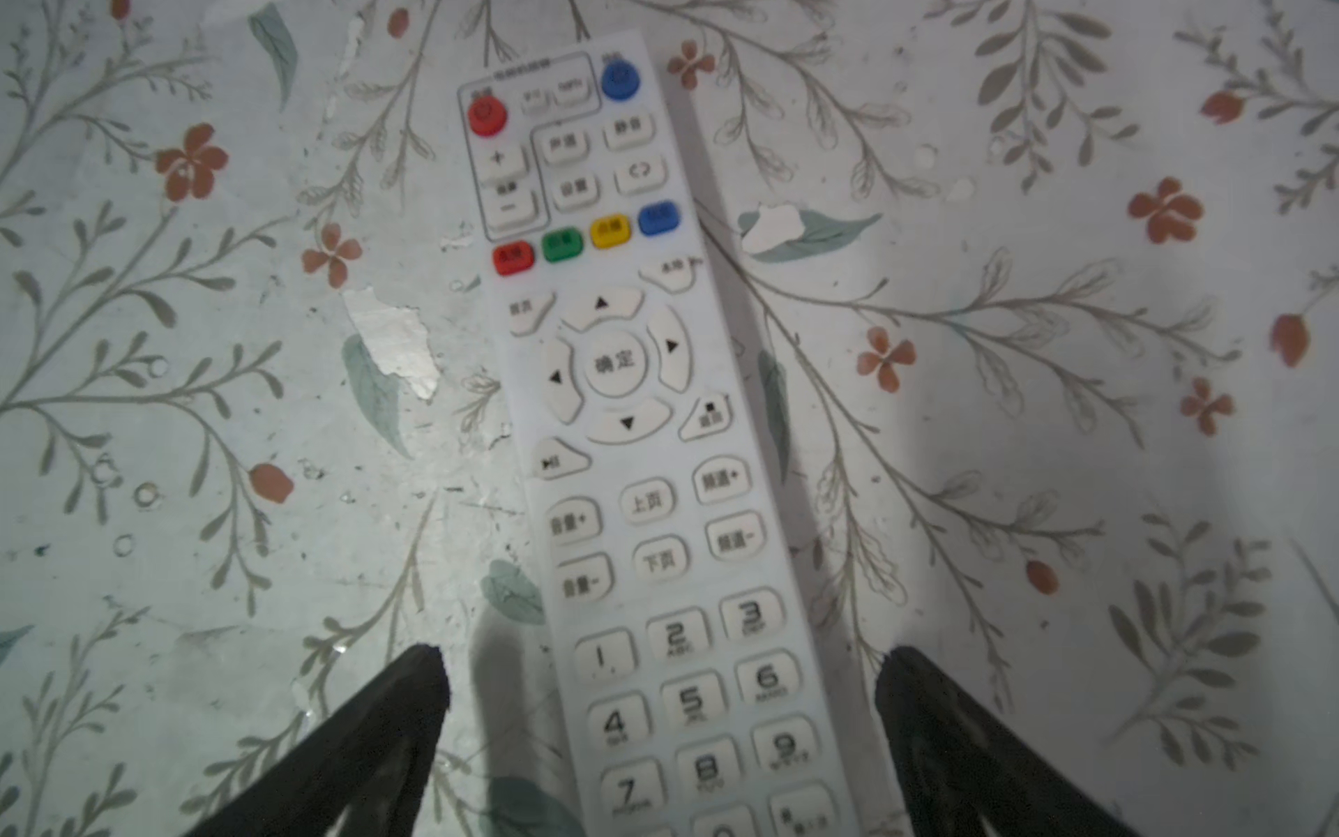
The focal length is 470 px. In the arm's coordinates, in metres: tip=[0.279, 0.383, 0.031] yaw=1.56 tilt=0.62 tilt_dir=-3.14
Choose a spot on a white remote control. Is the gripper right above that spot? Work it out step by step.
White remote control: at (690, 681)
Going straight down, the gripper lands at: (659, 673)
Gap right in the image ≈ 0.006 m
Gap up in the image ≈ 0.001 m
Image right, in the arm's axes = (cos(yaw), sin(yaw)) = (cos(1.56), sin(1.56)) = (0.011, 1.000)
Image up, in the arm's axes = (-sin(yaw), cos(yaw)) = (-1.000, 0.011)
Move = gap right × image right + gap up × image up = 0.006 × (0.011, 1.000) + 0.001 × (-1.000, 0.011) = (-0.001, 0.006) m
New position = tip + move = (0.279, 0.383) + (-0.001, 0.006) = (0.278, 0.389) m
Distance to move = √((-0.001)² + 0.006²) = 0.006 m
Lined up (within 0.02 m)? 0.006 < 0.02, so yes
